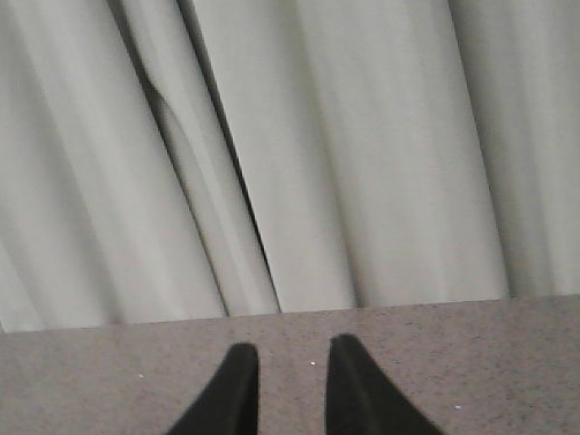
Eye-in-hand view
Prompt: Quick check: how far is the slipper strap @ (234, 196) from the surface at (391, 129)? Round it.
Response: can't see any slipper strap

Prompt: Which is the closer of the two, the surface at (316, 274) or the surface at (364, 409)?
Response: the surface at (364, 409)

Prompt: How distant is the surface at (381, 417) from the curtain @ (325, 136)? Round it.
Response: around 56 centimeters

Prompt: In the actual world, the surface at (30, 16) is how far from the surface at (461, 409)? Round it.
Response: around 63 centimeters

